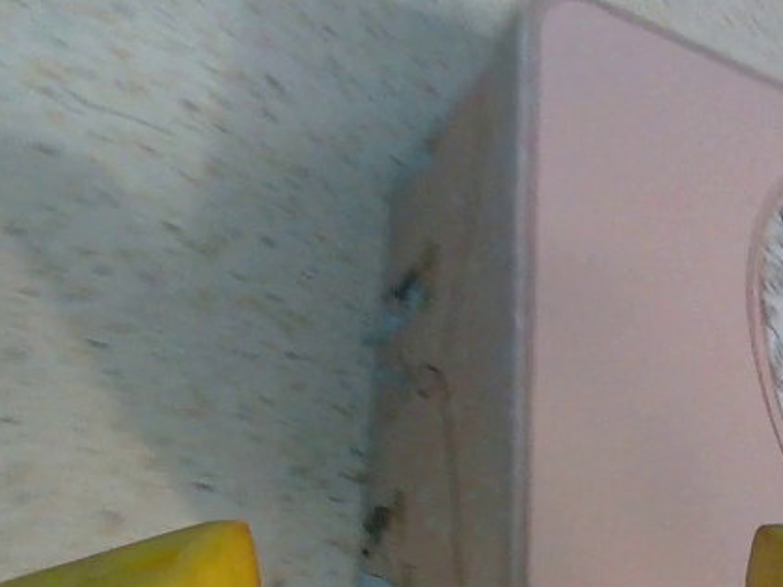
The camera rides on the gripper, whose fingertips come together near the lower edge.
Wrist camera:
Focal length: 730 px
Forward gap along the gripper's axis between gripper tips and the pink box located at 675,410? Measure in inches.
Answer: 2.0
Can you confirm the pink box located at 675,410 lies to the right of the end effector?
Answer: Yes.
